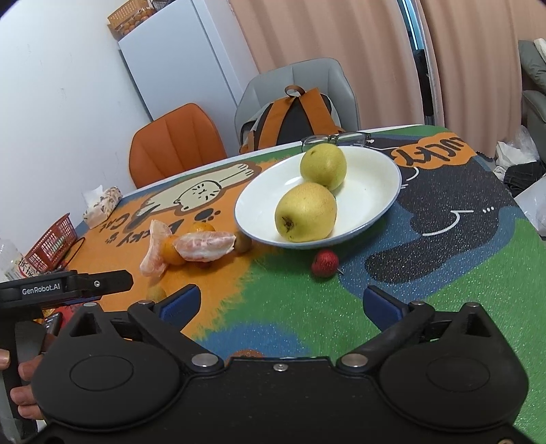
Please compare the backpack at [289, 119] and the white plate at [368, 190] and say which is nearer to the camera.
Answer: the white plate
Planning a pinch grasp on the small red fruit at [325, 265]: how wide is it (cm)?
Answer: 2.4 centimetres
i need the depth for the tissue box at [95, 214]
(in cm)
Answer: 60.1 centimetres
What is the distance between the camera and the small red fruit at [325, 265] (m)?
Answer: 0.226 metres
